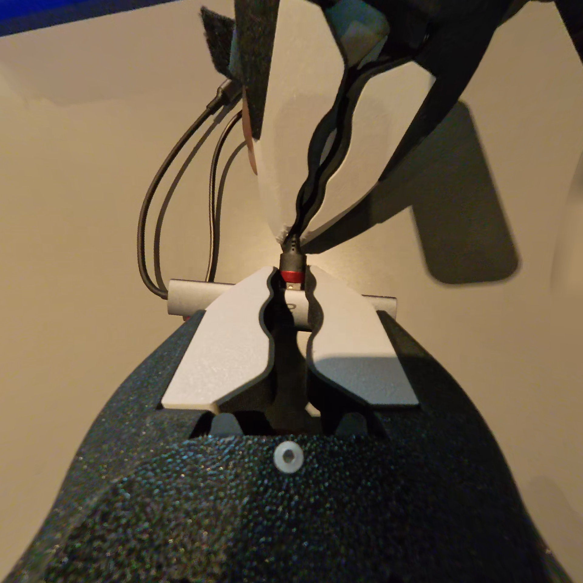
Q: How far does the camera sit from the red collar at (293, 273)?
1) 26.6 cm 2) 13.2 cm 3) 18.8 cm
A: 2)
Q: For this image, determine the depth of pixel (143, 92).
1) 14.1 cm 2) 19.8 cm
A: 2)
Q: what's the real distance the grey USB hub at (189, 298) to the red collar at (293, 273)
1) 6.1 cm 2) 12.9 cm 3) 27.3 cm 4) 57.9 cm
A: 1)
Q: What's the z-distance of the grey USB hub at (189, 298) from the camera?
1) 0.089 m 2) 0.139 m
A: 2)
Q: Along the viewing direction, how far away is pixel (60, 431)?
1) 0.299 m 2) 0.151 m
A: 2)
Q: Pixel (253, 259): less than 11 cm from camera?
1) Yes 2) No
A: 2)
